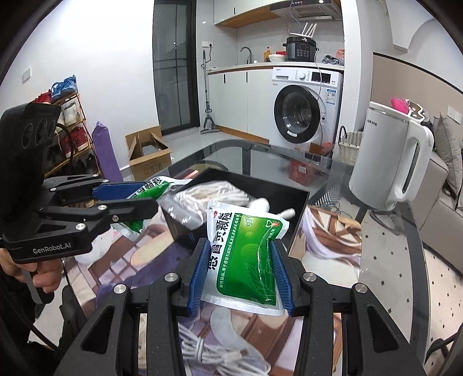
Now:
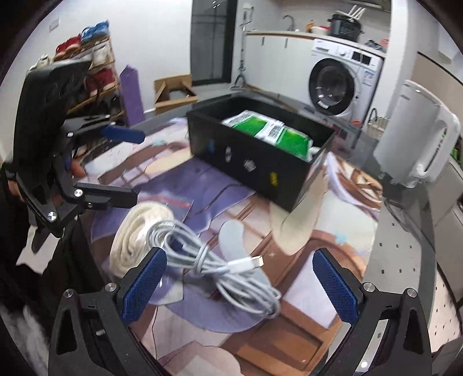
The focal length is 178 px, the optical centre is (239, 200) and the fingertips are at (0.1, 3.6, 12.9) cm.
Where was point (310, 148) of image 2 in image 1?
[284, 227]
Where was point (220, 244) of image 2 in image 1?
[213, 330]
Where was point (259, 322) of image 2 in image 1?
out of view
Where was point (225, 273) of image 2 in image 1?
[221, 363]
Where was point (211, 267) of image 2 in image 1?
[208, 358]
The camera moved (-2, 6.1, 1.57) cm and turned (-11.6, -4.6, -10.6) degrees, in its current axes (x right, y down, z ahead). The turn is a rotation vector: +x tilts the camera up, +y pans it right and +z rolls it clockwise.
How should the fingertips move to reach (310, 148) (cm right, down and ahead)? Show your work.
Same point in image 1: (284, 227)
Lens distortion: too large to triangulate
Depth by eye ≈ 20.7 cm
Right of the camera ≈ 8.9 cm
Down from the camera ≈ -6.6 cm
From the fingertips = (right, down, depth) - fingertips = (8.9, -6.6, 20.7) - (0.1, 3.6, 12.9) = (8.8, -10.2, 7.8) cm
Between the fingers? no
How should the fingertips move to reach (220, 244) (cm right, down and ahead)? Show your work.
Same point in image 1: (213, 330)
Lens distortion: too large to triangulate
Depth by eye ≈ 17.1 cm
Right of the camera ≈ -1.9 cm
Down from the camera ≈ 4.4 cm
From the fingertips = (right, down, depth) - fingertips = (-1.9, 4.4, 17.1) - (0.1, 3.6, 12.9) = (-2.0, 0.8, 4.2) cm
Between the fingers? no
